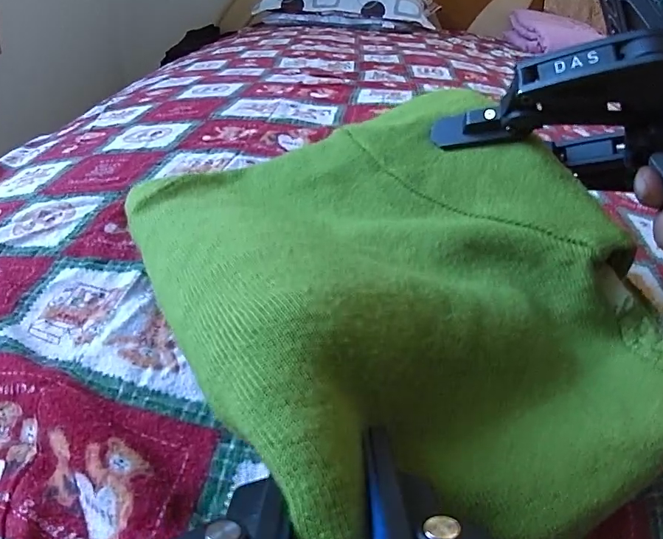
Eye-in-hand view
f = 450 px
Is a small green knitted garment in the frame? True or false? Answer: true
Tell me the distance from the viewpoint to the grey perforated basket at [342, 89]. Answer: I can't answer that: there isn't a grey perforated basket in the photo.
